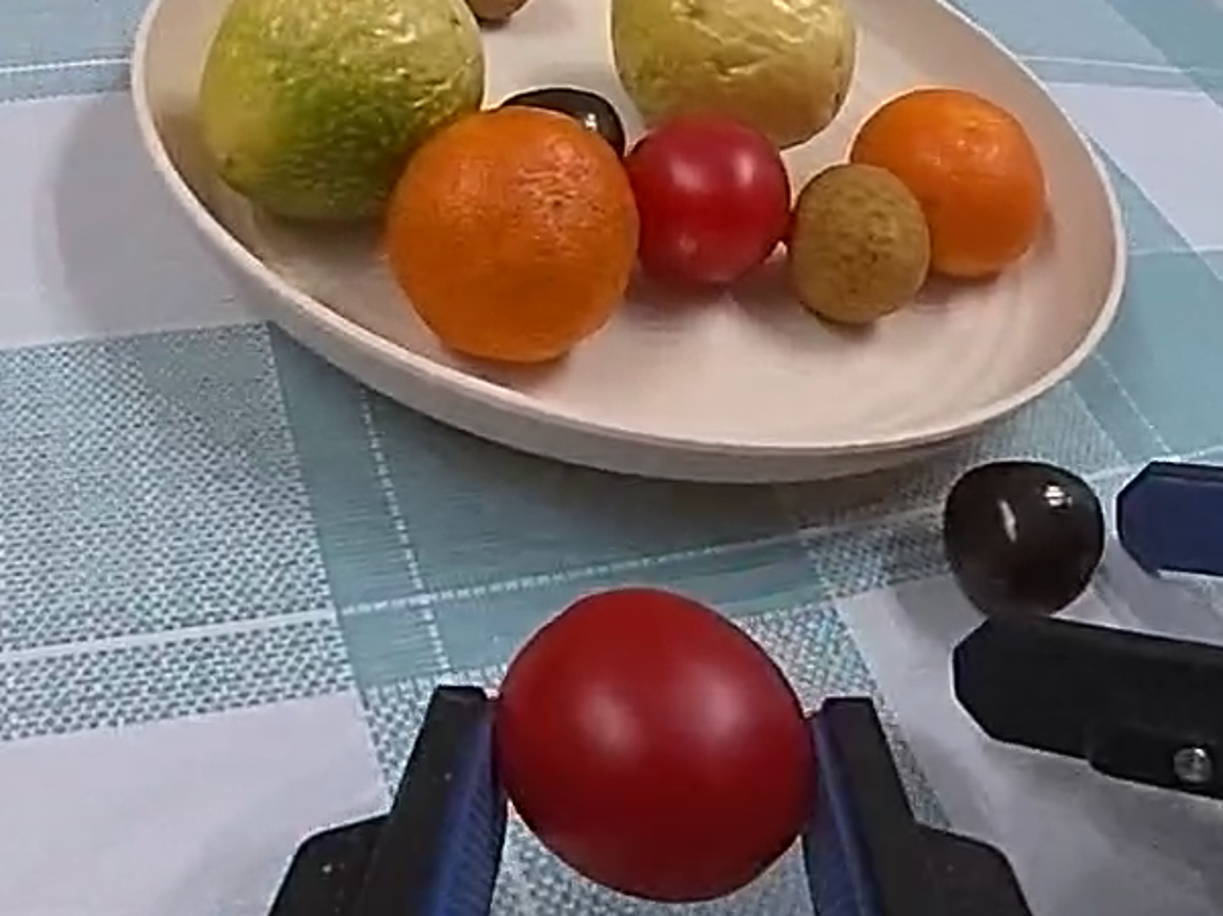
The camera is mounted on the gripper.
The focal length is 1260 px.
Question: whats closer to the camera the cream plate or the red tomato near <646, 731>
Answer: red tomato

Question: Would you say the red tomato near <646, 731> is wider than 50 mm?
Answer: no

